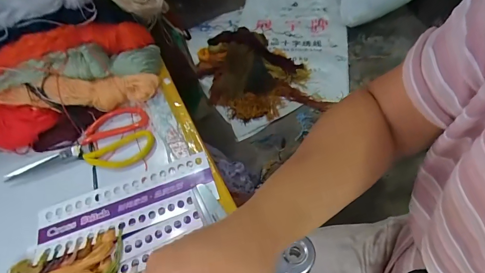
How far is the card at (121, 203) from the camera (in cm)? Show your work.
Endpoints: (36, 240), (212, 176)
Real span ≈ 26.1 cm
Apparent span = √((212 − 36)² + (240 − 176)²) = 187 px
Focal length ≈ 300 px
Distance from the camera = focal length × real span ÷ apparent span = 300 × 26.1 ÷ 187 = 41.9 cm
